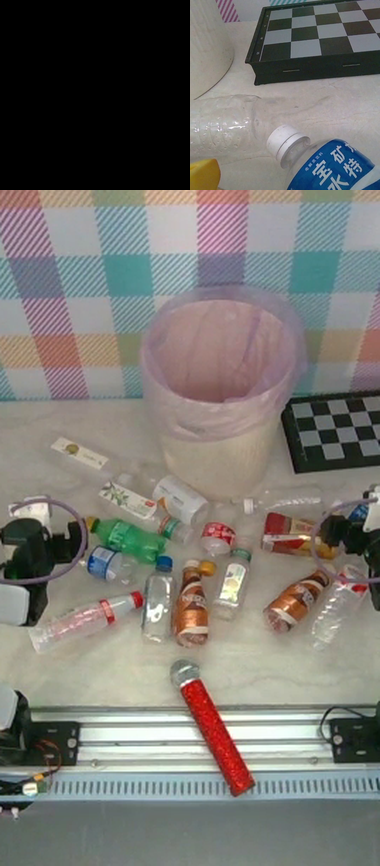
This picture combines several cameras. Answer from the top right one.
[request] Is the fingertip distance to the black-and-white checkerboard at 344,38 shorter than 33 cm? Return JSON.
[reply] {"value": true}
